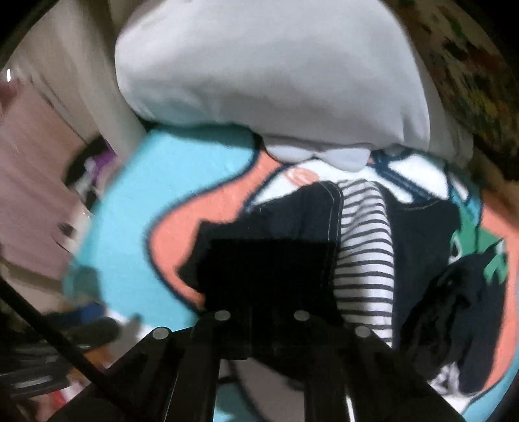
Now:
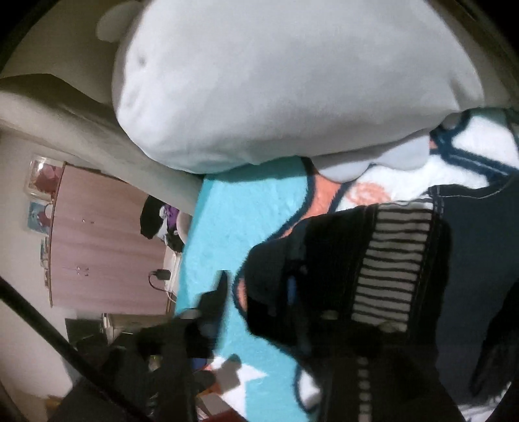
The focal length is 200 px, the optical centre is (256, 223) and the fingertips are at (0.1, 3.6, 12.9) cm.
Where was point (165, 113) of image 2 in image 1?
[176, 44]
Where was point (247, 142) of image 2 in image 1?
[228, 93]
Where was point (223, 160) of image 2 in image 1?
[196, 105]
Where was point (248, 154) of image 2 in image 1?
[219, 107]
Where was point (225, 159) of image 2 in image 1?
[198, 104]
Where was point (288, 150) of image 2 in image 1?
[253, 117]
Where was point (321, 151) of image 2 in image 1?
[278, 130]
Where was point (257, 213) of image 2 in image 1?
[195, 168]
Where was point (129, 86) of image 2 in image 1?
[162, 11]
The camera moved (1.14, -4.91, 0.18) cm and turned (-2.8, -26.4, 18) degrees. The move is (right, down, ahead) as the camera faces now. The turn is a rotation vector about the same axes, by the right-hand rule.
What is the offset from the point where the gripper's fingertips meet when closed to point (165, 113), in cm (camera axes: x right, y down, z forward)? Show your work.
Same point in image 1: (176, 44)
Lens distortion: too large to triangulate
Depth: about 11.8 cm
Right of the camera: about -6.7 cm
Down from the camera: about -8.0 cm
From the fingertips = (right, down, depth) - fingertips = (-6.7, -8.0, 11.8) - (0.1, 3.6, 12.9) = (-6.8, -11.6, -1.1) cm
Between the fingers? no
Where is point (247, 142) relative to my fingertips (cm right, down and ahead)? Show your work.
Same point in image 1: (228, 93)
Lens distortion: too large to triangulate
Depth: about 12.4 cm
Right of the camera: about -0.6 cm
Down from the camera: about -5.3 cm
From the fingertips = (right, down, depth) - fingertips = (-0.6, -5.3, 12.4) - (0.1, 3.6, 12.9) = (-0.7, -8.9, -0.5) cm
Between the fingers? no
